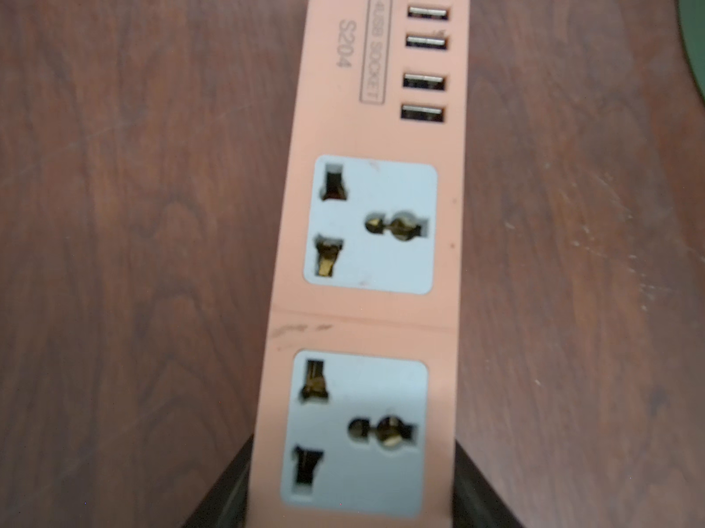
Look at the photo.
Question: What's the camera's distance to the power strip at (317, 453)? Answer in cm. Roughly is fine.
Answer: 7 cm

